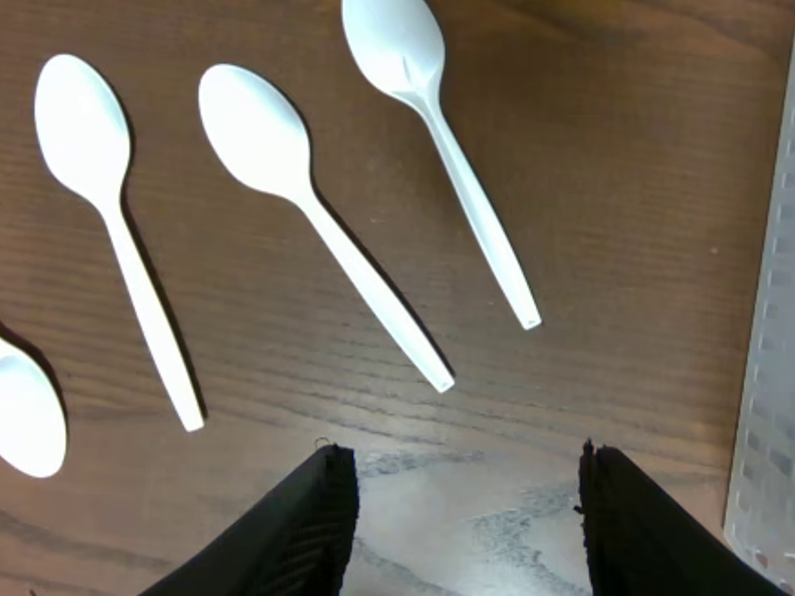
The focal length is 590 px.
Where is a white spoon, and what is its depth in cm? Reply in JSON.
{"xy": [258, 133], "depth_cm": 24.9}
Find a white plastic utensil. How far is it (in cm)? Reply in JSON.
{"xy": [82, 132], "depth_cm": 24.7}
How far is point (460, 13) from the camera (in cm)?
24.9
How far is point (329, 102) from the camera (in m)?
0.250
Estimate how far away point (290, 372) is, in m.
0.256
